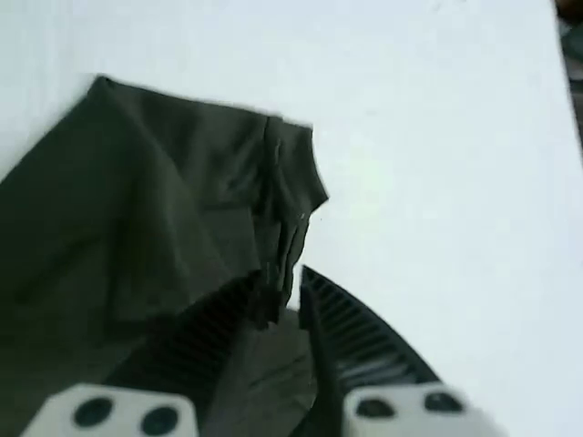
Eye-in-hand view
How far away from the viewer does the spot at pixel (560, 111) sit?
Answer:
345 mm.
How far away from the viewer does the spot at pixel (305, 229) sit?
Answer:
241 mm.
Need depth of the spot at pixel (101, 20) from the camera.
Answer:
227 mm.
